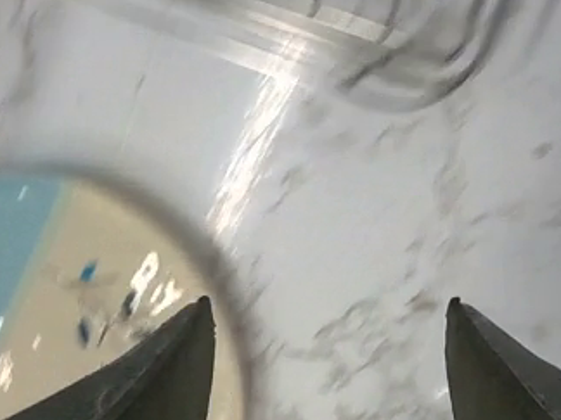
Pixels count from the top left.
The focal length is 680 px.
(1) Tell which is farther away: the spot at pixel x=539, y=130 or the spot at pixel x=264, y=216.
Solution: The spot at pixel x=264, y=216.
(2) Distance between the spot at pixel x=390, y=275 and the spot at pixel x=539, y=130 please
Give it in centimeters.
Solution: 8.8 cm.
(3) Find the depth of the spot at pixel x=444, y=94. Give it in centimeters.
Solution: 27.5 cm.
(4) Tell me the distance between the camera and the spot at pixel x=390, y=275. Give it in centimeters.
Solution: 29.6 cm.
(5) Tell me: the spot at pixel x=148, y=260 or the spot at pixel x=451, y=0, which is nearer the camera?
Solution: The spot at pixel x=451, y=0.
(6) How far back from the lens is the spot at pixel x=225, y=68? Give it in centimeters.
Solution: 30.6 cm.
